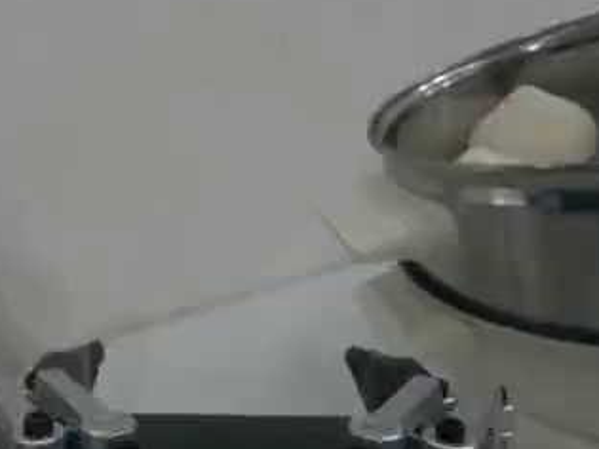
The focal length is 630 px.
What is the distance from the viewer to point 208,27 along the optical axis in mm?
621

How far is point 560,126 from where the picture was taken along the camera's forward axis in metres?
0.411

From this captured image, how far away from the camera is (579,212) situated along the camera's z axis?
23.3 cm

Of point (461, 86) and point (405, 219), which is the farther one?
point (461, 86)

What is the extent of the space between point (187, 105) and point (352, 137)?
0.583ft

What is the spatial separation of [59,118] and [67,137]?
2.2 centimetres

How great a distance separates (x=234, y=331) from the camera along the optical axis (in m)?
0.659

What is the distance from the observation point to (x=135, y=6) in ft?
1.988

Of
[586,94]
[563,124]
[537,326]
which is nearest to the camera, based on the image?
[537,326]

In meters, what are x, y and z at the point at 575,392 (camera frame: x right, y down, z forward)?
(0.109, 0.068, 0.277)

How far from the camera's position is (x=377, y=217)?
30.2cm

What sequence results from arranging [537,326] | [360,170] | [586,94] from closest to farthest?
[537,326]
[586,94]
[360,170]

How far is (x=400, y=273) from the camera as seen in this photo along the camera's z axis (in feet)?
1.163

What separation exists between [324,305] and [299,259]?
8.0 centimetres

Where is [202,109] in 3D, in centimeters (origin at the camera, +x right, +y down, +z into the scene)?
(-10.3, -12.1, 65.0)

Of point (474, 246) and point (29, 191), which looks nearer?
point (474, 246)

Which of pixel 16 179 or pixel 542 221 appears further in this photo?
pixel 16 179

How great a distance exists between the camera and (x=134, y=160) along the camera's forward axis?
26.03 inches

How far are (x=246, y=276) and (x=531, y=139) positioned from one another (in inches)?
15.27

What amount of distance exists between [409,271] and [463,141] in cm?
14.1

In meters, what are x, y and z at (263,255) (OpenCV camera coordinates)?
(-0.044, 0.035, 0.715)

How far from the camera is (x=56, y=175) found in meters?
0.658

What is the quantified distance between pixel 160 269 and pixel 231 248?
8.5cm
